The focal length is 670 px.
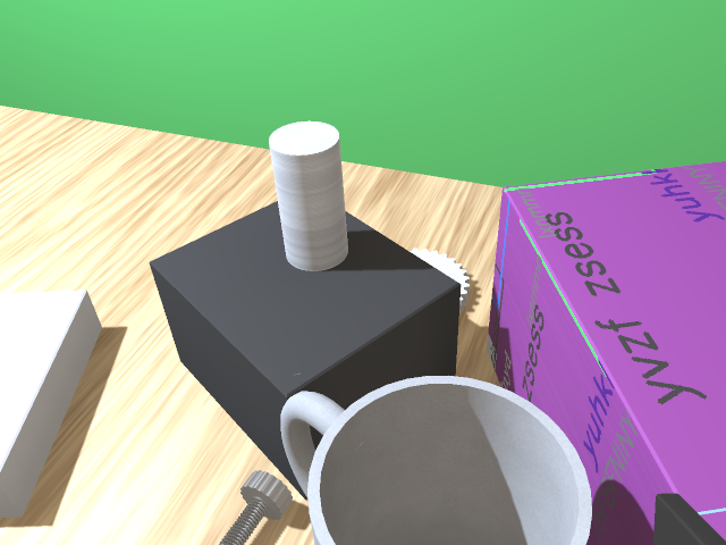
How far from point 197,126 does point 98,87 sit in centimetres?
12.8

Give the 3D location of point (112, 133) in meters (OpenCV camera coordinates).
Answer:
(-0.196, -0.109, 0.525)

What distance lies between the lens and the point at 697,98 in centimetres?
52.2

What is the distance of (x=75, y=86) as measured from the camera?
76.5 centimetres

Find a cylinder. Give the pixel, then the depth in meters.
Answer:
[310, 194], 0.256 meters

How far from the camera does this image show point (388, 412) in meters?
0.192

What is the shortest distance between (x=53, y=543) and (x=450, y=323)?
0.178m

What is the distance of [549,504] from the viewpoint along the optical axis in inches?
7.33

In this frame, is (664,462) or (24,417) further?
(24,417)

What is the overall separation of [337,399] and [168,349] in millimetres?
126

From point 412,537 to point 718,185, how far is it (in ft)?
0.582

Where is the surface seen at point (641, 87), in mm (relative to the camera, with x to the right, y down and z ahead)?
(221, -146, 533)

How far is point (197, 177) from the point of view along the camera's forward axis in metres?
0.467

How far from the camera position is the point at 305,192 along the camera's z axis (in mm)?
255

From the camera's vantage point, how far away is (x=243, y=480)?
27.7 cm

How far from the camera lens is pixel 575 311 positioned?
21.0cm

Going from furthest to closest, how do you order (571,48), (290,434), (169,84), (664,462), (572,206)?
(169,84) > (571,48) > (572,206) > (290,434) > (664,462)

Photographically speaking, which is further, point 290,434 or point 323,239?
point 323,239

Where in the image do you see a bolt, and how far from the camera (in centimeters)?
(261, 504), 25.5 centimeters

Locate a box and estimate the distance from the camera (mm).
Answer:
(302, 321), 256 mm
